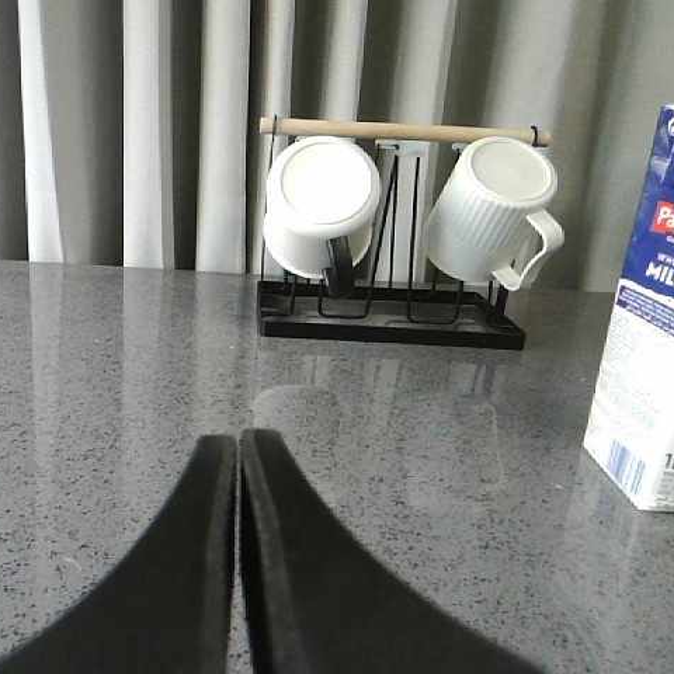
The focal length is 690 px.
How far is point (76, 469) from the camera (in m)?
0.366
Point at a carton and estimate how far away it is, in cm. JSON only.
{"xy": [641, 435], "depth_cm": 36.2}
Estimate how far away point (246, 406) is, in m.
0.447
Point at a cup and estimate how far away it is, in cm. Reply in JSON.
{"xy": [494, 197], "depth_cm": 51.4}
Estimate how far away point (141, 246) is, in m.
0.765
